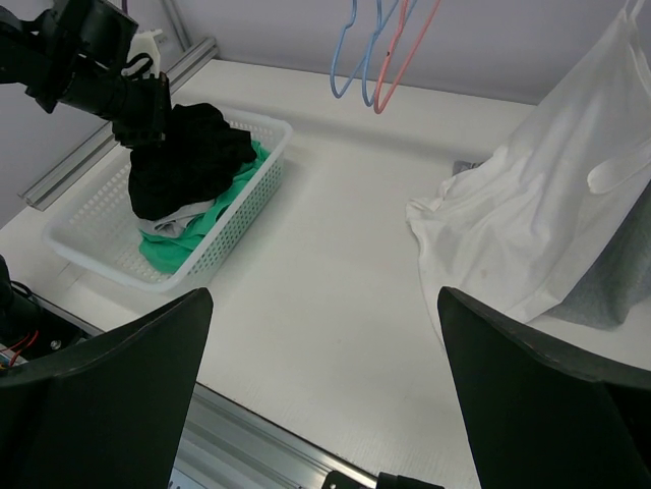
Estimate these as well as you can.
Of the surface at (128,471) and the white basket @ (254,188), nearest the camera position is the surface at (128,471).
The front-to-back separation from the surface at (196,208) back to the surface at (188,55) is 43.2 centimetres.
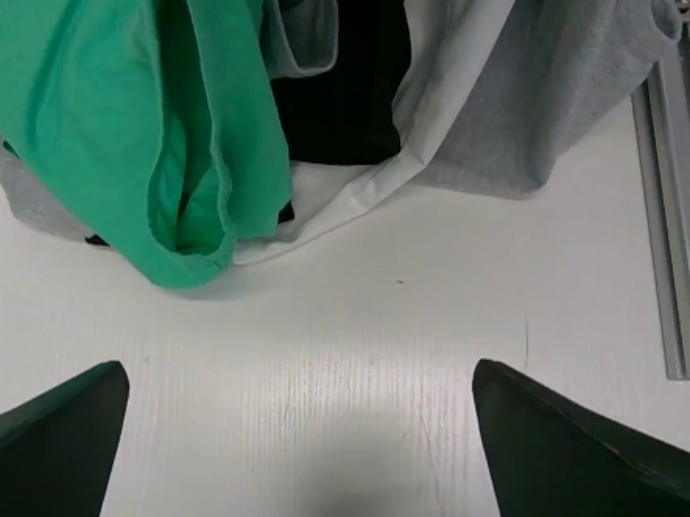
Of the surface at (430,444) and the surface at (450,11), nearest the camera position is the surface at (450,11).
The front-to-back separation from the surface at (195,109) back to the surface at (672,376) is 8.4 centimetres.
